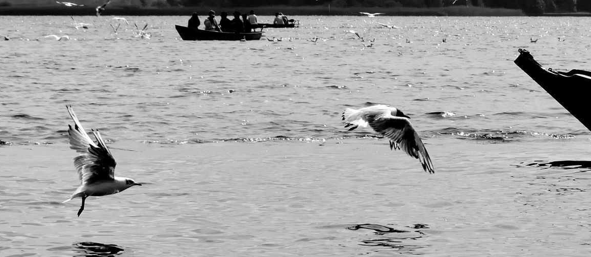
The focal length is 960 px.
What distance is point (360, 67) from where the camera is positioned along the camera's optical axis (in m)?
39.0

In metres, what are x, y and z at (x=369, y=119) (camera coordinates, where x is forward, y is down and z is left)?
(10.46, -0.10, -0.81)

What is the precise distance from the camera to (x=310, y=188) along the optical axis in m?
11.8

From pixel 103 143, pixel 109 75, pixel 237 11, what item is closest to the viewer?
pixel 103 143

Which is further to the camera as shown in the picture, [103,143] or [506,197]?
[506,197]

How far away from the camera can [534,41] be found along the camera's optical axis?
6967 cm

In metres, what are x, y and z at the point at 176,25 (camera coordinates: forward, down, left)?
(57.40, -6.14, 7.10)

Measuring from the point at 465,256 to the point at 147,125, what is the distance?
11.1 meters

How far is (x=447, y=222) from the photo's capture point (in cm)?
983

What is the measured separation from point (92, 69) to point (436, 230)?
2858 cm

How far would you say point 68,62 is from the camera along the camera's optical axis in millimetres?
40195

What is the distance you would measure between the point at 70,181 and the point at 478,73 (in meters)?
25.8

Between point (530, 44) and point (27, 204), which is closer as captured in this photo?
point (27, 204)

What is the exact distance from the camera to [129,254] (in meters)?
8.42

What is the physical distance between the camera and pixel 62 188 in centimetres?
1156

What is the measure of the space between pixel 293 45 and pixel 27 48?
1651 centimetres

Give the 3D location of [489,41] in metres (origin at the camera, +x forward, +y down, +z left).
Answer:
(75.17, -6.80, -15.16)

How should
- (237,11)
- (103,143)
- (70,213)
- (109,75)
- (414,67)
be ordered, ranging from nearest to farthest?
(103,143) → (70,213) → (109,75) → (414,67) → (237,11)

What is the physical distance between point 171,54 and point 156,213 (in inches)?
1508

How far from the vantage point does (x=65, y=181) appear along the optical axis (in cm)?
1199

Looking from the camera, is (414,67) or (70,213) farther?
(414,67)

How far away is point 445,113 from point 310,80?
10691 mm

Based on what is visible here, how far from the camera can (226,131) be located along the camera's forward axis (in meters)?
18.1
